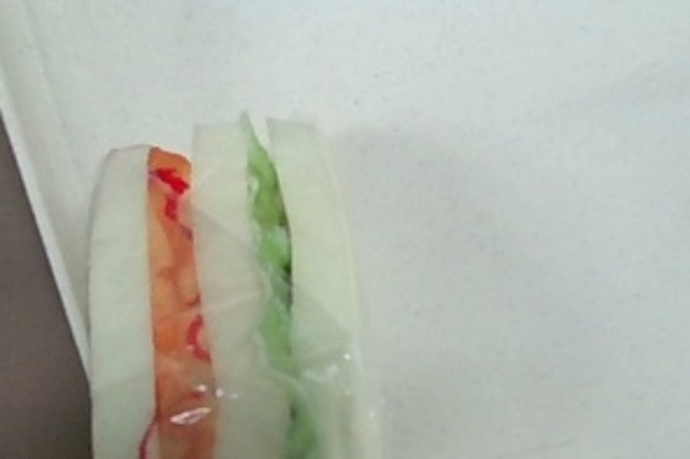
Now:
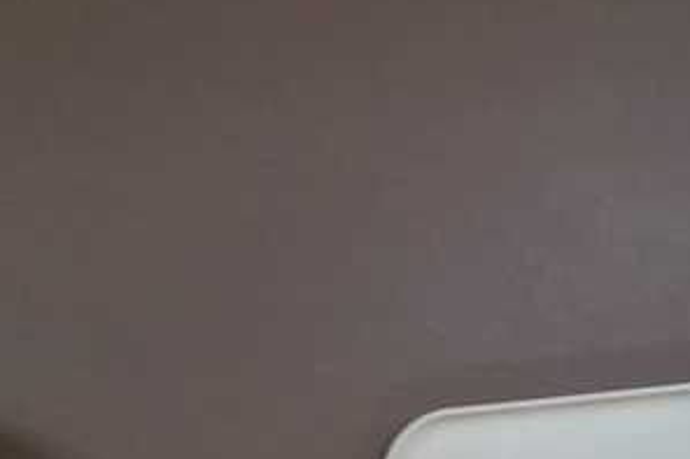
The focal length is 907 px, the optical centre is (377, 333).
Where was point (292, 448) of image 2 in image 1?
out of view
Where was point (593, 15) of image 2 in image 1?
out of view
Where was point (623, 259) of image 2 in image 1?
out of view
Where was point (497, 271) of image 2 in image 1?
out of view
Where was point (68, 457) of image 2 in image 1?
out of view
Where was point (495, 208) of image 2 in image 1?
out of view
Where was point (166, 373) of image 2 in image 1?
out of view
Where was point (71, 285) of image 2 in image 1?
out of view
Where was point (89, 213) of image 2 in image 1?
out of view
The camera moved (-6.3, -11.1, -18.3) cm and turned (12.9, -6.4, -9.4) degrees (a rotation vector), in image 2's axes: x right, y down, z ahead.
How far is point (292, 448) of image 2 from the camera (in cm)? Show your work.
In image 1: out of view, so can't triangulate
Depth by eye ≈ 42.8 cm
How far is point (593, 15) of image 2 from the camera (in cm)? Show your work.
In image 1: out of view, so can't triangulate
Depth by eye ≈ 43.7 cm
